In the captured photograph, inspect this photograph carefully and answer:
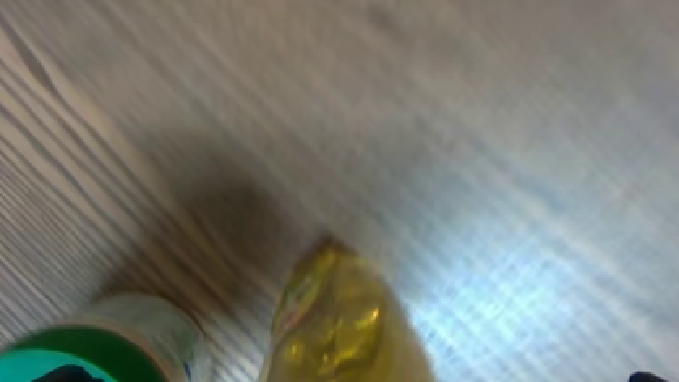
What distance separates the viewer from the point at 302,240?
232mm

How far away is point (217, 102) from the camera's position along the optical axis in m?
0.230

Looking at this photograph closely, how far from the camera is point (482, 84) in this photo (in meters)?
0.235

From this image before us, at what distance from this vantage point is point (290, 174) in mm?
232

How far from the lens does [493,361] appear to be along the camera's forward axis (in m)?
0.236

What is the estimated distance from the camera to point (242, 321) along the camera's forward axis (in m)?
0.231

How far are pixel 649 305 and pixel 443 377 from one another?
4.02 inches

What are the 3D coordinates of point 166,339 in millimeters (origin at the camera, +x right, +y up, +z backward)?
(-63, -54, -190)

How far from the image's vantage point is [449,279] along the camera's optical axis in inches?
9.24

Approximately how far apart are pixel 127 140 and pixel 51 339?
0.098 meters

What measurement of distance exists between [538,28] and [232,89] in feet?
0.454

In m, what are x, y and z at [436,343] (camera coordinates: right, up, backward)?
(0.044, -0.069, -0.235)

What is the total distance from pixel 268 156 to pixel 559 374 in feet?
0.545

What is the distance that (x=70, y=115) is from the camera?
228mm

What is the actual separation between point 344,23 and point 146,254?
132 mm

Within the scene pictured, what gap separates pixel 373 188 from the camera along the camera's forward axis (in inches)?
9.18

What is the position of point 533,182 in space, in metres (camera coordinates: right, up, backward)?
(0.088, 0.004, -0.236)
